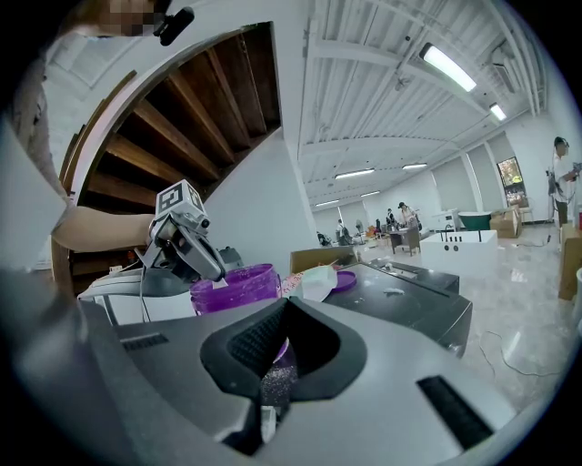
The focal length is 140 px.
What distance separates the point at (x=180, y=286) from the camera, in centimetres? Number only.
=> 38.6
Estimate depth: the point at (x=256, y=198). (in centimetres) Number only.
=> 156.0
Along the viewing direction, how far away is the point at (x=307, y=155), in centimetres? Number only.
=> 231.4
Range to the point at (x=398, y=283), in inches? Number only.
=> 12.8
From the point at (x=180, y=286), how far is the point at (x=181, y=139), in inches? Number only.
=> 44.4
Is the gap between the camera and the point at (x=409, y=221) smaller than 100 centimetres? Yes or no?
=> no
